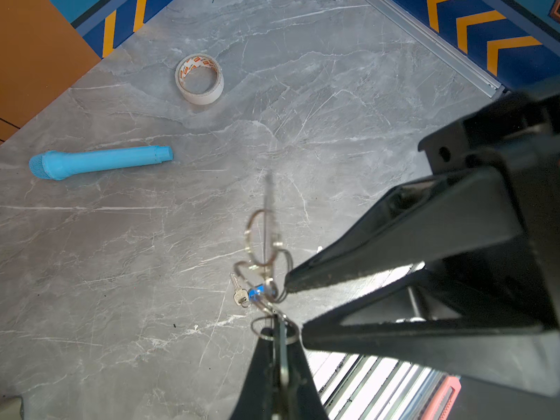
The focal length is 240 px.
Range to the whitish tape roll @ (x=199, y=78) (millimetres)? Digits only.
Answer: 486
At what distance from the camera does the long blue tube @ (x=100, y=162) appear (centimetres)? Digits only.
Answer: 42.2
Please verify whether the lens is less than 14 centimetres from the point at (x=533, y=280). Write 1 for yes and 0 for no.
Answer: 1
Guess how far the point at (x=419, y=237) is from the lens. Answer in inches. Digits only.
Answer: 3.1
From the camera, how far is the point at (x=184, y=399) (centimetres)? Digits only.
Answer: 38.7
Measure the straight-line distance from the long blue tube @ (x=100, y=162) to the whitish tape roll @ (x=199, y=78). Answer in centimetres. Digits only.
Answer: 24.3
